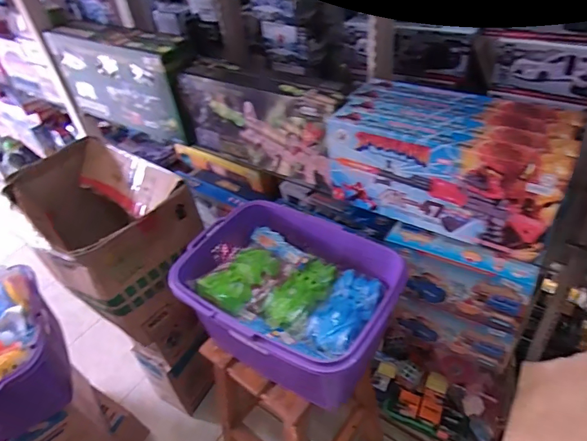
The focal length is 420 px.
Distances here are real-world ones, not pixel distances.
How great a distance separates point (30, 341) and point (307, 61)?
0.974 metres

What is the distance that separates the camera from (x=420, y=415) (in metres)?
1.205

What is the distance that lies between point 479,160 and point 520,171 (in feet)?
0.202

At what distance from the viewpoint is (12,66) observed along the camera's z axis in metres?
1.594

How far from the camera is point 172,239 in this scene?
94.6cm

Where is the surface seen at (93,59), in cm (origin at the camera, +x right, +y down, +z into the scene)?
(-53.2, -42.8, 111.9)

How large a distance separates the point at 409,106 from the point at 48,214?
0.909 meters

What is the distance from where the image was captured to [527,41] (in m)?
0.857

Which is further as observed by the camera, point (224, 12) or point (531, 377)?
point (224, 12)

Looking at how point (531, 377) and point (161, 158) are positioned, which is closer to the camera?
point (531, 377)

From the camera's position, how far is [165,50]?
99.0 cm

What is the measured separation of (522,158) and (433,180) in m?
0.147

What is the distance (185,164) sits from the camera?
1342 millimetres

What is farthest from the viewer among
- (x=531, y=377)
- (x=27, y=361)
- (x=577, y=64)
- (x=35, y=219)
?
(x=35, y=219)

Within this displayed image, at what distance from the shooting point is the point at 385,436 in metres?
1.360

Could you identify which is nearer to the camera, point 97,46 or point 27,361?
point 27,361

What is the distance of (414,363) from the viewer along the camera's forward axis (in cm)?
125.3

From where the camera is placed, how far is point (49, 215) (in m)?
1.076

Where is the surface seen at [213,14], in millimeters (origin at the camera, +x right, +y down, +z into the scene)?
(-238, -613, 1257)

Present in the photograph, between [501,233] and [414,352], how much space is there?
645 millimetres

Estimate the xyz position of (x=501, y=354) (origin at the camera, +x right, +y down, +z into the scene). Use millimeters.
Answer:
(424, 273, 858)

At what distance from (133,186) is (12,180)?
0.290 metres

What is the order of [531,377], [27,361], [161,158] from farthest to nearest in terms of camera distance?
[161,158]
[27,361]
[531,377]
